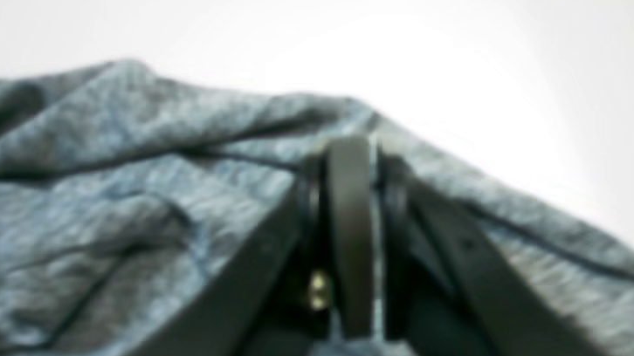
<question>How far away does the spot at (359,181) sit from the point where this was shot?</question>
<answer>10.0 centimeters.</answer>
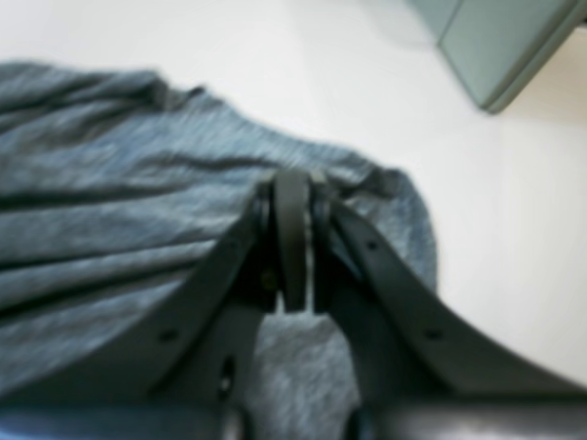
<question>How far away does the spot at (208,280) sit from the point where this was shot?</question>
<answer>7.3 centimeters.</answer>
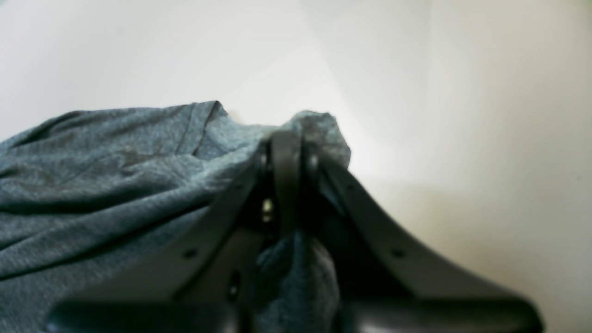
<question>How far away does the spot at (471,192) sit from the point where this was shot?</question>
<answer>21.8 centimeters.</answer>
